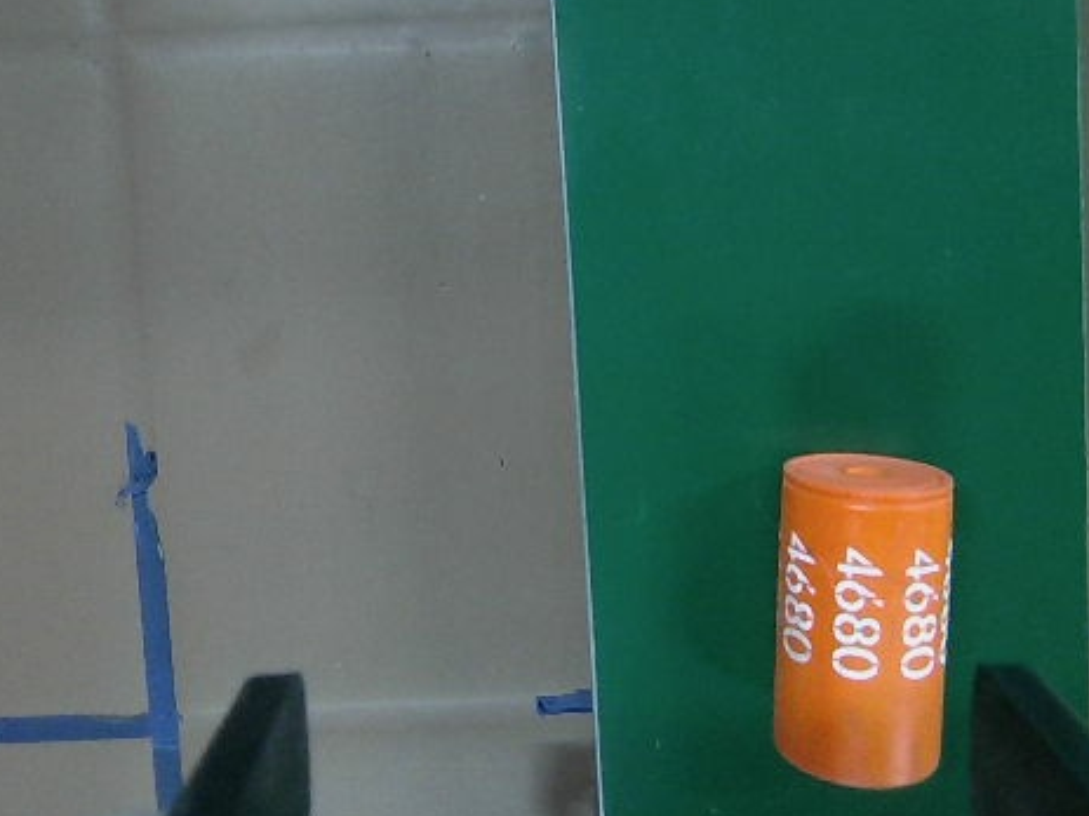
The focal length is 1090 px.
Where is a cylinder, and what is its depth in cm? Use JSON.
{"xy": [864, 530], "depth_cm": 27.3}
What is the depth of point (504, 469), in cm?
39.2
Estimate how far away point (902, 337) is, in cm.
31.5
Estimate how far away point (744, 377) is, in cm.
31.5
